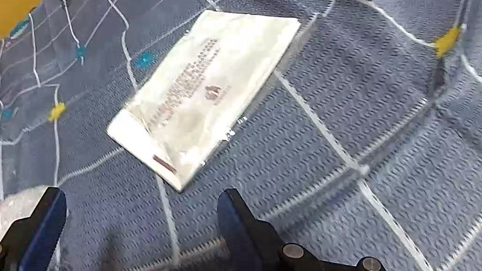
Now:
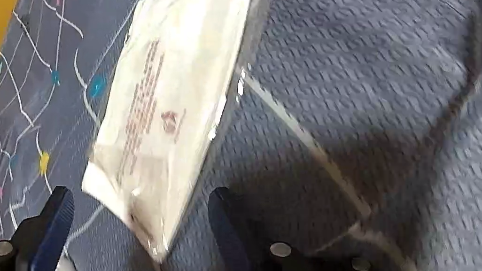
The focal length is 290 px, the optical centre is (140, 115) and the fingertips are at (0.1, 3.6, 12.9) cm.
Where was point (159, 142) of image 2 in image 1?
[200, 104]
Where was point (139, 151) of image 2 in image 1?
[178, 109]
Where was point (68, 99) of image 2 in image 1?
[101, 67]
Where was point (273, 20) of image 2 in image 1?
[308, 48]
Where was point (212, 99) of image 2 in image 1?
[252, 85]
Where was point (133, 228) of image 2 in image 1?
[154, 166]
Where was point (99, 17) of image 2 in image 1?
[155, 14]
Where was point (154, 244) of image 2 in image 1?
[177, 175]
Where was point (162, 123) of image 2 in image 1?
[205, 92]
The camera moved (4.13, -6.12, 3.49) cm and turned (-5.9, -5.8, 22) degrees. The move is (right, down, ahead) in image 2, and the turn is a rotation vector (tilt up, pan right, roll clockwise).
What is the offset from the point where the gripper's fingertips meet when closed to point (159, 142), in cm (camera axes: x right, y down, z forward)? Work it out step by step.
In image 1: (200, 104)
Lens distortion: small
Without the rotation = (200, 104) rotated by (5.9, 5.8, -22) degrees = (217, 46)
Disparity in y = 46 − 142 = -96 px
Pixels from centre = 46 − 115 = -69 px
Depth = (focal length × move down − pixels from centre × move ahead) / disparity = (290 × (-6.12) − (-69) × 3.49) / (-96) = (-1774.8 − (-240.81)) / (-96) = -1533.99 / (-96) = 16.0 cm
Right of the camera = (x − centre x) × depth / focal length = (159 − 140) × 16.0 / 290 = 1.0 cm
Down from the camera = (y − centre y) × depth / focal length = (142 − 115) × 16.0 / 290 = 1.5 cm
From the fingertips = (right, down, depth) − fingertips = (1.0, 1.5, 16.0) − (0.1, 3.6, 12.9) = (0.9, -2.1, 3.1) cm
Between the fingers? no
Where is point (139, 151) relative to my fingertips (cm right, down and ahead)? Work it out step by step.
In image 1: (178, 109)
Lens distortion: small
Without the rotation = (178, 109) rotated by (5.9, 5.8, -22) degrees = (197, 59)
Disparity in y = 59 − 151 = -92 px
Pixels from centre = 59 − 115 = -56 px
Depth = (focal length × move down − pixels from centre × move ahead) / disparity = (290 × (-6.12) − (-56) × 3.49) / (-92) = (-1774.8 − (-195.44)) / (-92) = -1579.36 / (-92) = 17.2 cm
Right of the camera = (x − centre x) × depth / focal length = (139 − 140) × 17.2 / 290 = -0.1 cm
Down from the camera = (y − centre y) × depth / focal length = (151 − 115) × 17.2 / 290 = 2.1 cm
From the fingertips = (right, down, depth) − fingertips = (-0.1, 2.1, 17.2) − (0.1, 3.6, 12.9) = (-0.2, -1.5, 4.3) cm
Between the fingers? no
